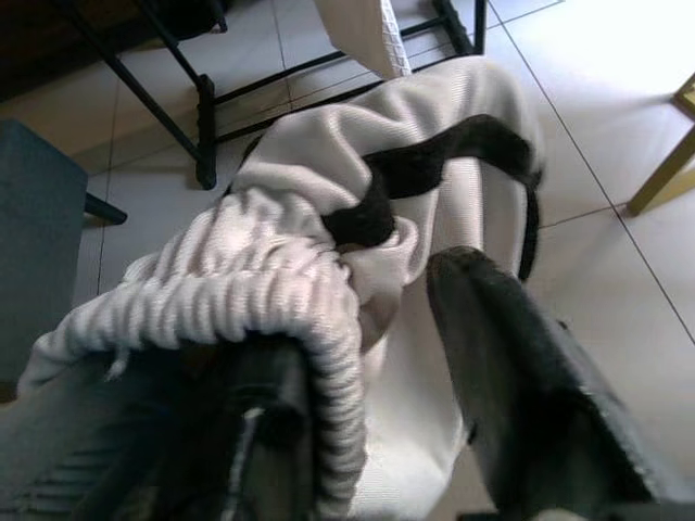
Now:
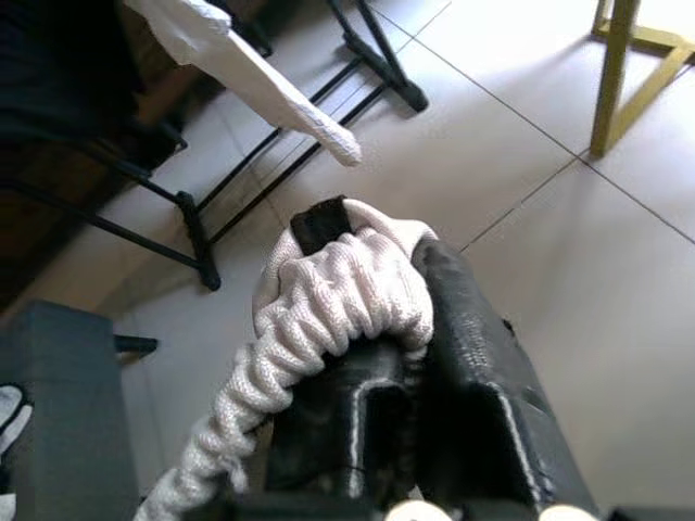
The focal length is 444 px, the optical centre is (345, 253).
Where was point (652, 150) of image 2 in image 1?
[684, 228]
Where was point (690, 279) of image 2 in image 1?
[668, 357]
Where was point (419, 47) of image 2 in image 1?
[504, 34]
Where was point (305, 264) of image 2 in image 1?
moved
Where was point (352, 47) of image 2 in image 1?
[438, 5]
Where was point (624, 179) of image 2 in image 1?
[648, 245]
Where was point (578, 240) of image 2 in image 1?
[583, 283]
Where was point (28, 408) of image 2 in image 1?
out of view
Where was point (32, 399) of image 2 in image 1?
out of view
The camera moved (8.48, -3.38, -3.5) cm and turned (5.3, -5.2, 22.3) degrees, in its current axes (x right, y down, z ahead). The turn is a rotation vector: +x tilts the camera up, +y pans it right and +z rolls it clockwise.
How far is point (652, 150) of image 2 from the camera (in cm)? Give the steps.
In image 1: (684, 228)
Lens distortion: small
With the camera's turn undone = (684, 228) rotated by (-5.3, 5.2, -22.3) degrees = (716, 125)
Parallax in x = 716 - 652 = 64 px
Pixels from centre = 716 - 345 = 371 px
Depth = (focal length * move right - pixels from centre * move ahead) / parallax = (444 * 8.48 - 371 * (-3.5)) / 64 = (3765.12 - (-1298.5)) / 64 = 5063.62 / 64 = 79.1 cm
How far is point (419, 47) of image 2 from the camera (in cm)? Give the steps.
In image 1: (504, 34)
Lens distortion: small
With the camera's turn undone = (504, 34) rotated by (-5.3, 5.2, -22.3) degrees = (454, 27)
Parallax in x = 454 - 419 = 35 px
Pixels from centre = 454 - 345 = 109 px
Depth = (focal length * move right - pixels from centre * move ahead) / parallax = (444 * 8.48 - 109 * (-3.5)) / 35 = (3765.12 - (-381.5)) / 35 = 4146.62 / 35 = 118.5 cm
